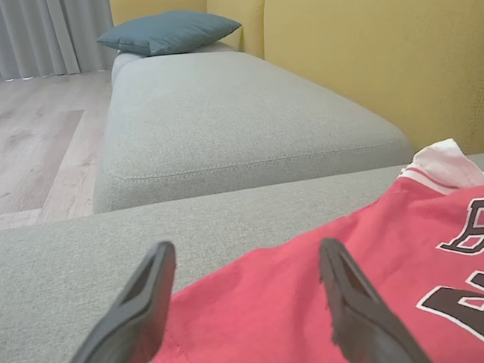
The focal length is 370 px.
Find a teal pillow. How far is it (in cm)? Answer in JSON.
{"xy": [173, 32], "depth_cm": 150.4}
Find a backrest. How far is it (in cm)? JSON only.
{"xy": [458, 28], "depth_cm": 57.3}
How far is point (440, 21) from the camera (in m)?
0.605
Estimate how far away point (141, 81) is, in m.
0.995
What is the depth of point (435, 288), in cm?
23.1
